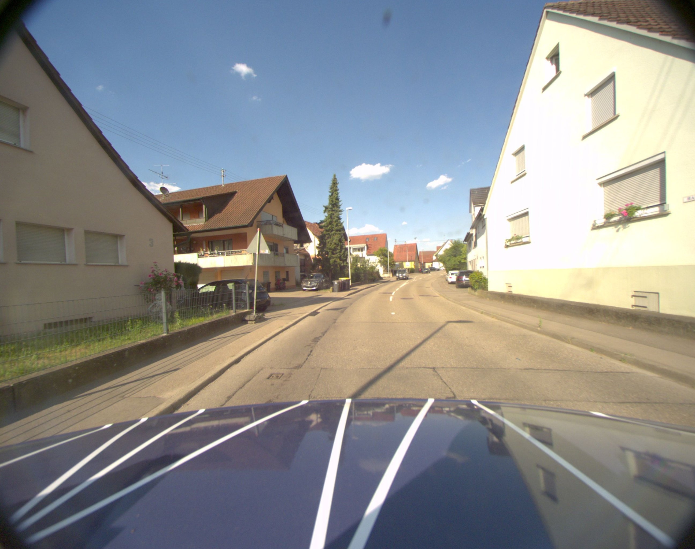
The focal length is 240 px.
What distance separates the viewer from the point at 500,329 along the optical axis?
27.1 ft

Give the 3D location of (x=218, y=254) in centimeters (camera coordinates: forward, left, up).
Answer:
(1880, 1007, 176)

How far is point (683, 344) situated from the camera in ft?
15.3

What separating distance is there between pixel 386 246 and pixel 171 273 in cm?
6029

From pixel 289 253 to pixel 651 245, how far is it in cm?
2598

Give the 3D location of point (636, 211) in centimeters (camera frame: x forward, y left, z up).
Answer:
(573, -675, 154)

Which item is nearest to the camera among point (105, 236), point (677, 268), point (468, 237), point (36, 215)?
point (677, 268)

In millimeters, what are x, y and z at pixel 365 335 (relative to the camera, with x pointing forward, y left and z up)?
(8430, -583, -2000)

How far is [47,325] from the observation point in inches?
244

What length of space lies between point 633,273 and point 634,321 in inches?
44.5

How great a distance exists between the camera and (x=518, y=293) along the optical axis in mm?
9936

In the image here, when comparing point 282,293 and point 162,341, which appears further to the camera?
point 282,293

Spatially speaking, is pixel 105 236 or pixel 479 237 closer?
pixel 105 236

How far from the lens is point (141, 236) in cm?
841

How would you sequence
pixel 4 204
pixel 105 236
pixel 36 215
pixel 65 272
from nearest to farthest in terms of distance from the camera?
pixel 4 204 < pixel 36 215 < pixel 65 272 < pixel 105 236

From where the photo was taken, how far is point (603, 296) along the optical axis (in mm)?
6407

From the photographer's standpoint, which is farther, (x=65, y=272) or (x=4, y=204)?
(x=65, y=272)

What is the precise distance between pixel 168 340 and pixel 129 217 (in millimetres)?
5439

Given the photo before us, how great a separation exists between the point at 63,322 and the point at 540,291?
14.6 metres

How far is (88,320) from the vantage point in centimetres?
693

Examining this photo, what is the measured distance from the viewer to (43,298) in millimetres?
6123

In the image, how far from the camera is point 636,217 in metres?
5.71

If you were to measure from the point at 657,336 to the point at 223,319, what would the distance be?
34.6 feet
